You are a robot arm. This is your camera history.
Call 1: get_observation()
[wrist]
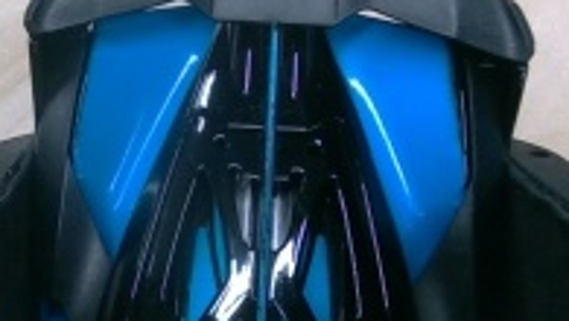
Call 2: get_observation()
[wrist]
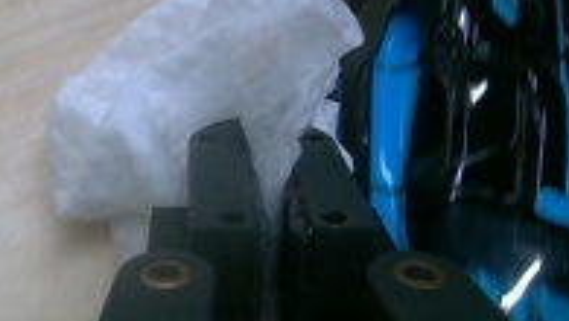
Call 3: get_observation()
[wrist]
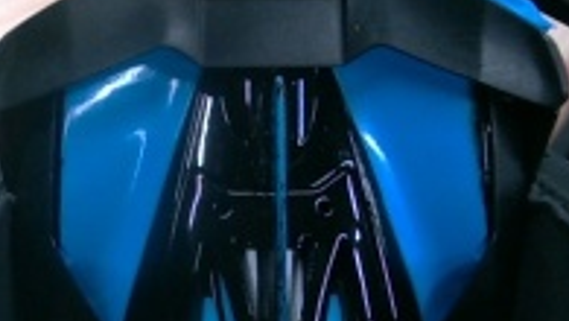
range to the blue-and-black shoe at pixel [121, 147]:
2.9 inches
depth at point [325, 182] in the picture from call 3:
2.9 inches
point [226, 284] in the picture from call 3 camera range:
2.9 inches
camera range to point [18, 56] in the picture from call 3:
2.7 inches
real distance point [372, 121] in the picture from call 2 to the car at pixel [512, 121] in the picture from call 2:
0.9 inches
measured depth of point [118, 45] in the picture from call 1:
3.1 inches
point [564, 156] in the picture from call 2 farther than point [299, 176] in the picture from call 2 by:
1.3 inches
